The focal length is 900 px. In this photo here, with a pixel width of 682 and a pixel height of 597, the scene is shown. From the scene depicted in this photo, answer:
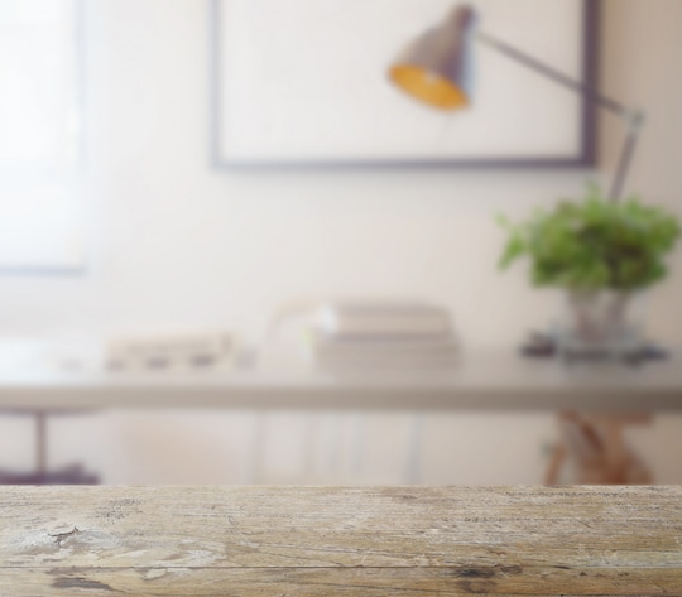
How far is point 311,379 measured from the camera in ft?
4.79

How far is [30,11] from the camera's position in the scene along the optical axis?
237 cm

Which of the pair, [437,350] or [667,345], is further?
[667,345]

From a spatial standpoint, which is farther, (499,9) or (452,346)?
(499,9)

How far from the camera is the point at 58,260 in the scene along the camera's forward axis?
7.90 ft

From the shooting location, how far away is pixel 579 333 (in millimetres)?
1660

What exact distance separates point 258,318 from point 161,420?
39 centimetres

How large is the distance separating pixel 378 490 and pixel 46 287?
2.20 metres

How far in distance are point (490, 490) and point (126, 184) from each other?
2.11 m

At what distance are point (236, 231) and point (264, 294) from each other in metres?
0.18

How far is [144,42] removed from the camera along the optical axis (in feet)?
7.59

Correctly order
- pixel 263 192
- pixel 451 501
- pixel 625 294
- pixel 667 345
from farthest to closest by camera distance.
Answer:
pixel 263 192, pixel 667 345, pixel 625 294, pixel 451 501

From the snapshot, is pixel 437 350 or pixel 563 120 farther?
pixel 563 120

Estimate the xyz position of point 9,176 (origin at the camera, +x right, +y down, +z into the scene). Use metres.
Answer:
(-0.89, -0.33, 2.42)

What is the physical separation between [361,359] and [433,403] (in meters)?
0.24

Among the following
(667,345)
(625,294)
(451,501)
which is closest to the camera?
(451,501)

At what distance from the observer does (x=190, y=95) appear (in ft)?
7.62

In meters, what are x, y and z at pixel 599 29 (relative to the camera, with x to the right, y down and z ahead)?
(0.64, -0.66, 2.22)

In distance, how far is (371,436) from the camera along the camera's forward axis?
2.40 metres

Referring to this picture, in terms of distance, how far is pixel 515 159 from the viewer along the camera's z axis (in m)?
2.27

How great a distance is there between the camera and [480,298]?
7.70ft

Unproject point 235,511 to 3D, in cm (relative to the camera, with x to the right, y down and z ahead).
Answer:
(-4, 9, 36)

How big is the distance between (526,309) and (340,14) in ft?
2.93
